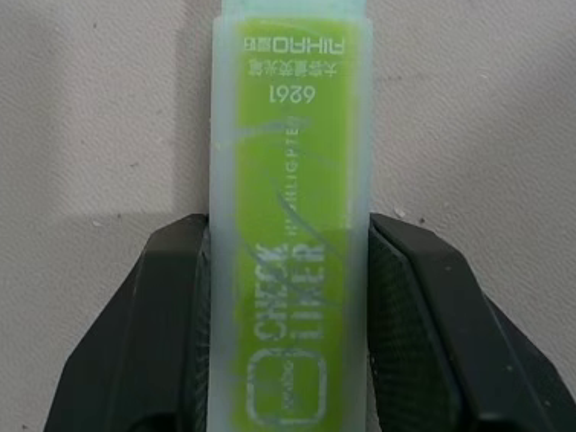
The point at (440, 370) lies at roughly 0.066 m from the camera.
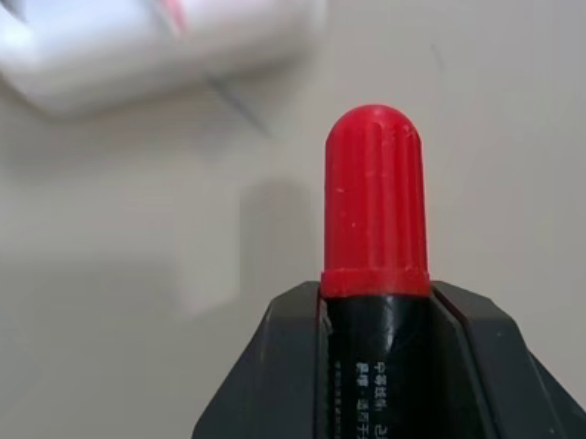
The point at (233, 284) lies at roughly 0.131 m from the camera.
